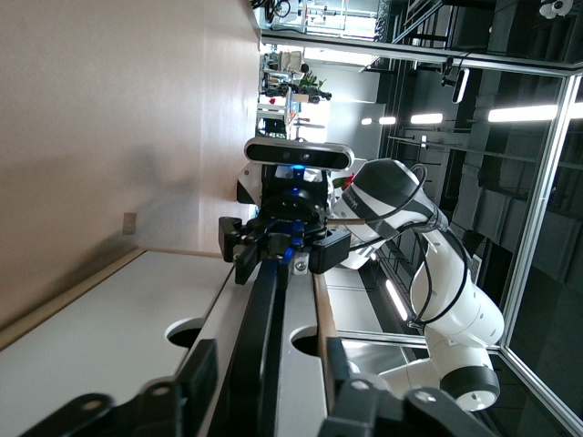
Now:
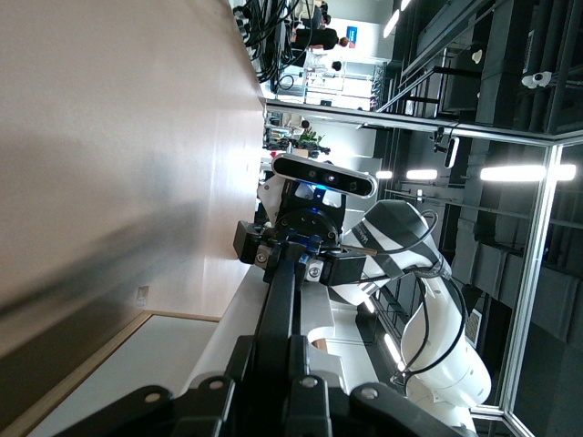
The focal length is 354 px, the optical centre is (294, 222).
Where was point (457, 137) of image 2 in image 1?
[467, 69]
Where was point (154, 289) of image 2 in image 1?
[146, 222]
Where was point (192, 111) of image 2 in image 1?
[176, 27]
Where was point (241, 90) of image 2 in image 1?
[233, 15]
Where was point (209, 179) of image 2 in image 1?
[200, 111]
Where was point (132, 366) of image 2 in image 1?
[123, 294]
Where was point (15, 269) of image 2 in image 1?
out of view
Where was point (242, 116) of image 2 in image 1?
[235, 47]
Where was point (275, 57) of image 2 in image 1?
out of view
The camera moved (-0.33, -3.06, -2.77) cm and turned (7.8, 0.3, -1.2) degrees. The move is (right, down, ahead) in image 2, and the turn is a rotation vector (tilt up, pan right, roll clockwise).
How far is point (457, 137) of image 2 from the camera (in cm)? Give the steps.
Same point in image 1: (467, 69)
Lens distortion: small
Without the rotation = (467, 69) rotated by (-7.8, -0.3, 1.2) degrees = (459, 127)
Disparity in y = 127 - 137 = -10 px
Pixels from centre = 127 - 222 = -95 px
Depth = (focal length * move down - pixels from centre * move ahead) / disparity = (354 * (-3.06) - (-95) * (-2.77)) / (-10) = (-1083.24 - 263.15) / (-10) = -1346.39 / (-10) = 134.6 cm
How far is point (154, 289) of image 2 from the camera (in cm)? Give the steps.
Same point in image 1: (146, 222)
Lens distortion: small
Without the rotation = (146, 222) rotated by (-7.8, -0.3, 1.2) degrees = (142, 267)
Disparity in y = 267 - 289 = -22 px
Pixels from centre = 267 - 222 = 45 px
Depth = (focal length * move down - pixels from centre * move ahead) / disparity = (354 * (-3.06) - 45 * (-2.77)) / (-22) = (-1083.24 - (-124.65)) / (-22) = -958.59 / (-22) = 43.6 cm
